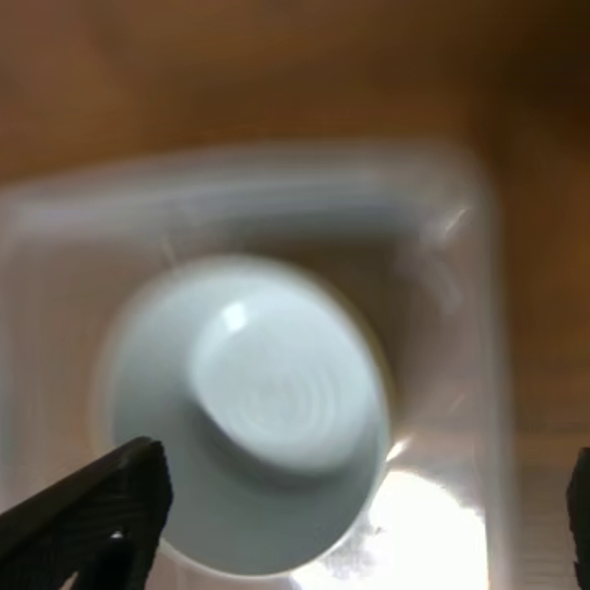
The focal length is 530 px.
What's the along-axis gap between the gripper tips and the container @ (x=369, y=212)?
The forward offset of the container @ (x=369, y=212) from the gripper's fingertips along the gripper's pointing direction is 0.195m.
